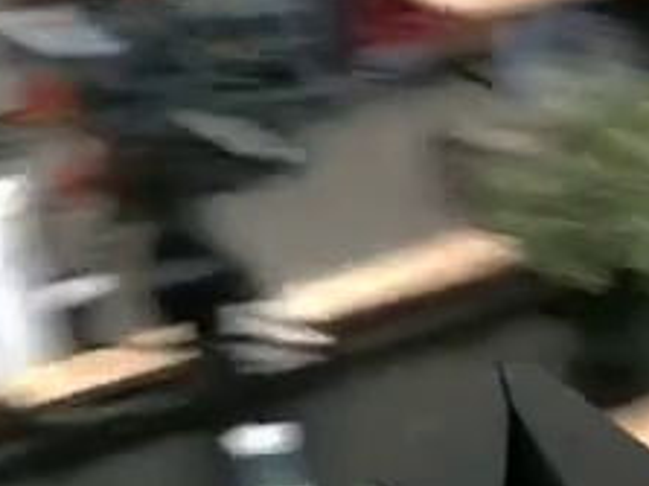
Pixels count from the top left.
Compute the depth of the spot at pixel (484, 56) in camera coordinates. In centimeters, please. 426 cm
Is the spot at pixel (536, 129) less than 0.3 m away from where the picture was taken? Nope
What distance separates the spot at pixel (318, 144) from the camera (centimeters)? 404 cm
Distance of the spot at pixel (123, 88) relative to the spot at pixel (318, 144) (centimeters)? 349 cm
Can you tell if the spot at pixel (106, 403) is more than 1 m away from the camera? Nope
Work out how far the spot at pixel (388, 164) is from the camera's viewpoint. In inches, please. 142 in
